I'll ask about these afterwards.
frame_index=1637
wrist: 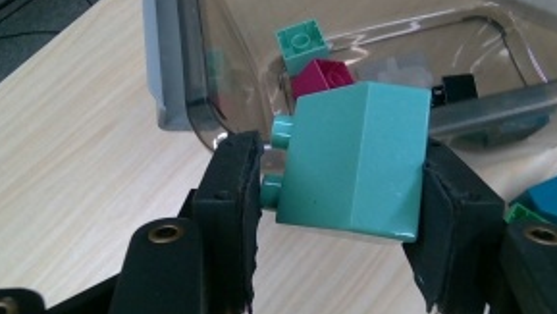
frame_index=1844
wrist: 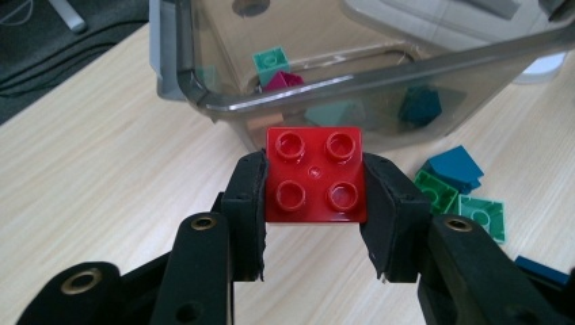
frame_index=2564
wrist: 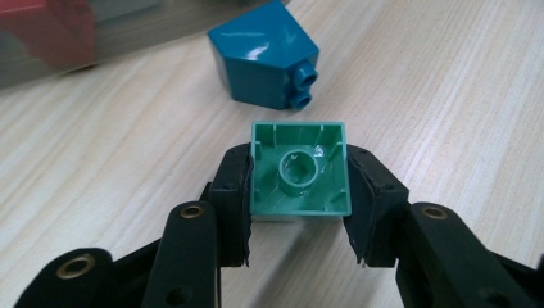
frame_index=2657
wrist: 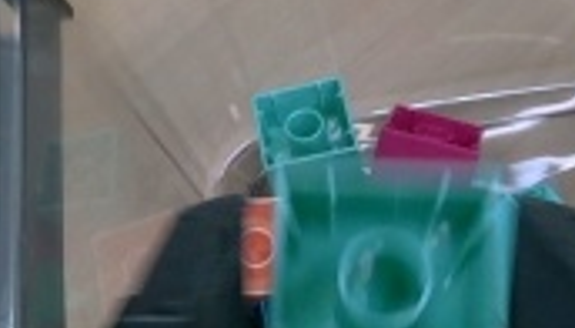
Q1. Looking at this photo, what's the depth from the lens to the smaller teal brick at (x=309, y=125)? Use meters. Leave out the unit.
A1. 0.246

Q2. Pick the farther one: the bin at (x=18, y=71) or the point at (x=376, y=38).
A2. point at (x=376, y=38)

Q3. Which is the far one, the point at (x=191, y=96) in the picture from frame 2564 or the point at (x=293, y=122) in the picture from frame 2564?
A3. point at (x=191, y=96) in the picture from frame 2564

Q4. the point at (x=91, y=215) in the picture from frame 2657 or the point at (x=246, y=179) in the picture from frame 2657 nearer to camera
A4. point at (x=91, y=215) in the picture from frame 2657

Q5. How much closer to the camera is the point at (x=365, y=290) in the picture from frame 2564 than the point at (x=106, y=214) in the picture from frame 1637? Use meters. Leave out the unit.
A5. 0.198

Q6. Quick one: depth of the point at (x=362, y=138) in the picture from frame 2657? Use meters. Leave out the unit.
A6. 0.264

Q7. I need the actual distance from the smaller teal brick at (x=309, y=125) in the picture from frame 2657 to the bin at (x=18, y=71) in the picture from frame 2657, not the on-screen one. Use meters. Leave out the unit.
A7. 0.114

